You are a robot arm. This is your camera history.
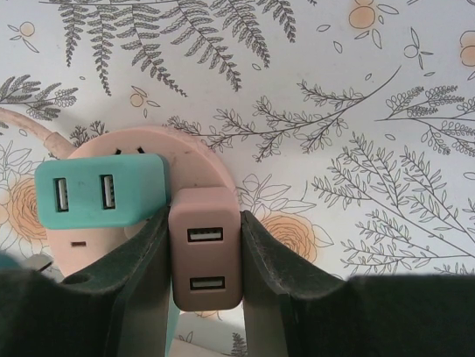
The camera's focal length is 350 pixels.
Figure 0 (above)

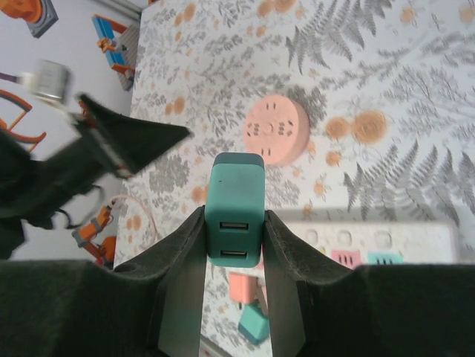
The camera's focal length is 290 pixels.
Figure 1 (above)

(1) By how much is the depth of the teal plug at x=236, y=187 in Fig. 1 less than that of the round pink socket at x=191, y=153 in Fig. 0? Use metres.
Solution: 0.032
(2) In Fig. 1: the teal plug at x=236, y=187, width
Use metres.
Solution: 0.026
